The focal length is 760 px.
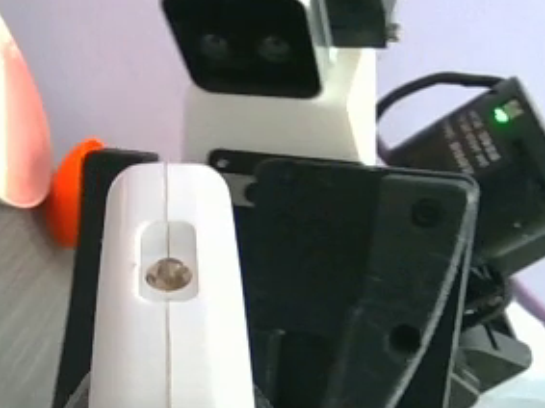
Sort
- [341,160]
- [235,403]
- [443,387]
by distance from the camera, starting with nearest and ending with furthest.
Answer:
[235,403]
[443,387]
[341,160]

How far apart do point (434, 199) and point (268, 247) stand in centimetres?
4.9

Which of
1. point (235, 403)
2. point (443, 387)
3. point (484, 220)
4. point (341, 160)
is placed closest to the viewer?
point (235, 403)

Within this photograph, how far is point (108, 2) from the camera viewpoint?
0.69m

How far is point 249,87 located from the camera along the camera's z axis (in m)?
0.23

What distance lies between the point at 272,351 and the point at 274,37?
0.09 m

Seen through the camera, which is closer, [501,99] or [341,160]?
[341,160]

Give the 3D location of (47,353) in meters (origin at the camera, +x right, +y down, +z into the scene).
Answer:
(-0.167, 0.110, 0.540)

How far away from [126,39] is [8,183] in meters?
0.20

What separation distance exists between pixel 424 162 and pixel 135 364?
0.728 feet

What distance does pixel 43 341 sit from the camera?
543 millimetres

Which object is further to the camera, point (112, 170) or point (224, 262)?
point (112, 170)

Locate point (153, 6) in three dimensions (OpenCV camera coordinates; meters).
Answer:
(-0.107, -0.174, 0.688)

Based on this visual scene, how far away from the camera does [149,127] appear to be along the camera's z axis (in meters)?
0.72

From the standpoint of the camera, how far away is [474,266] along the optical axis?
0.959 ft

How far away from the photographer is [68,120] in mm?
715

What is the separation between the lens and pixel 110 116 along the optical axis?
0.71m

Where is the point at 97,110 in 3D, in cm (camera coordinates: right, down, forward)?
(-16.5, -8.7, 71.2)

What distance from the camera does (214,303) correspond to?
84 millimetres

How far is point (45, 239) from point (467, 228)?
475 mm

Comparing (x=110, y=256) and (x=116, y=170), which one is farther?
(x=116, y=170)

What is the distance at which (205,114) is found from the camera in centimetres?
24.3

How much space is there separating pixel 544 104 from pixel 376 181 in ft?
1.79
